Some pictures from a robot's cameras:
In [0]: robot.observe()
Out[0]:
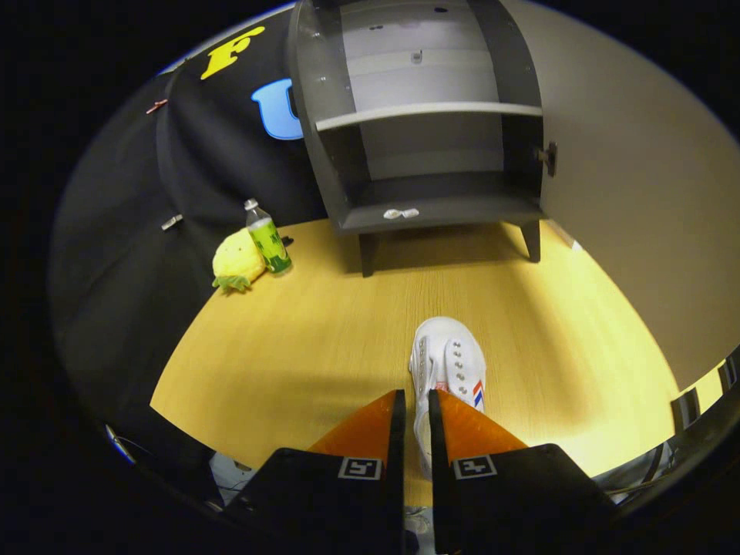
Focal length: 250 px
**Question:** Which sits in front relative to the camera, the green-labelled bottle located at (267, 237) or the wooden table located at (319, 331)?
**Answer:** the wooden table

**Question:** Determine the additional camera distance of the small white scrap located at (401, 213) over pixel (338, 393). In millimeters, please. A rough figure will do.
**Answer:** 106 millimeters

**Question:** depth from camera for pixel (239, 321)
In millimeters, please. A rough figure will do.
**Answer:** 461 millimeters

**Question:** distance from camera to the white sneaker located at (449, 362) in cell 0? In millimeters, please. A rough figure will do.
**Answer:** 231 millimeters

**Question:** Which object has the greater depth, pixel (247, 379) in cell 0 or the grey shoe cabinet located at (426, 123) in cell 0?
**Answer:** the grey shoe cabinet located at (426, 123) in cell 0

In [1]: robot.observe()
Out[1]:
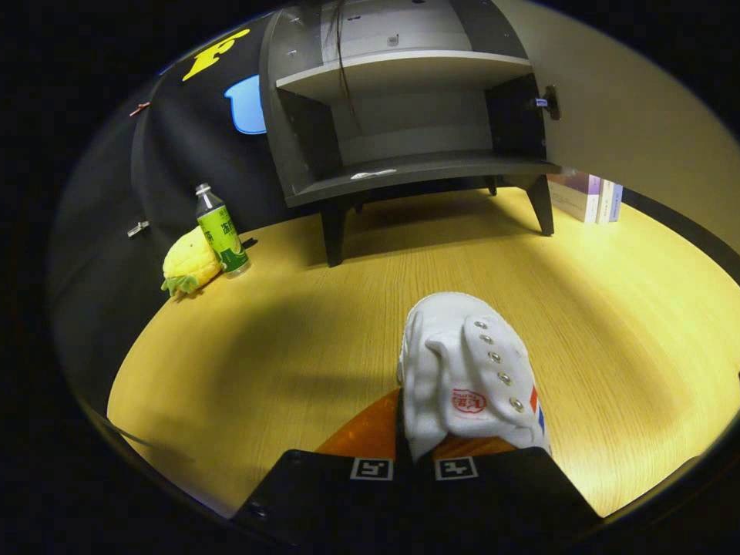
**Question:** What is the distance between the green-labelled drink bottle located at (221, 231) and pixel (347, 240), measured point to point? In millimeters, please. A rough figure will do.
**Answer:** 231 millimeters

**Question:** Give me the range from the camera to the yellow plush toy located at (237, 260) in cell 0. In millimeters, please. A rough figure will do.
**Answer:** 522 millimeters

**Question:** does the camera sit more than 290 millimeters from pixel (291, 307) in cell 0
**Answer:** yes

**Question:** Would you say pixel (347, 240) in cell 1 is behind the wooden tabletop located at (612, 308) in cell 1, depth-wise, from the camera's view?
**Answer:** yes

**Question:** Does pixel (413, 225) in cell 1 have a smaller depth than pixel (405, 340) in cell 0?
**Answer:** no

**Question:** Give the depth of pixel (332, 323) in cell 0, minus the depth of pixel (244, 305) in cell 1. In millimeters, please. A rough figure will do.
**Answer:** 76 millimeters

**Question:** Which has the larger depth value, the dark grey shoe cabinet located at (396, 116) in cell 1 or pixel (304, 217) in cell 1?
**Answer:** pixel (304, 217) in cell 1

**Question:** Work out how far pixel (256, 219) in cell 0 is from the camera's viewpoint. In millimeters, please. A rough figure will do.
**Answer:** 475 millimeters

